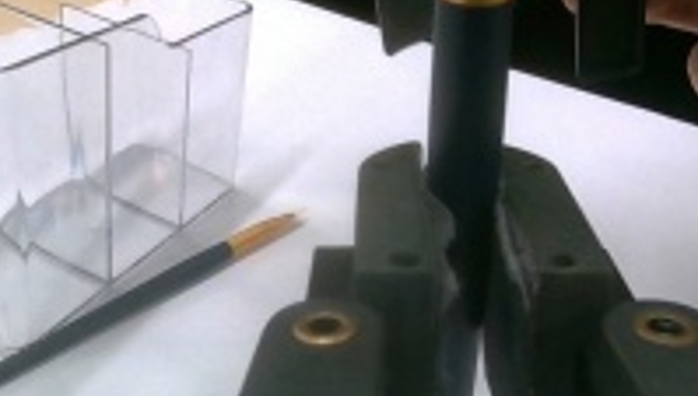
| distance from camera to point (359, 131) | 400 millimeters |
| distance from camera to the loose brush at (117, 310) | 264 millimeters |
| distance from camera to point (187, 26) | 305 millimeters |
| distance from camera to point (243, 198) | 336 millimeters |
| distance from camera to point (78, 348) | 254 millimeters |
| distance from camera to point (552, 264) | 66 millimeters |
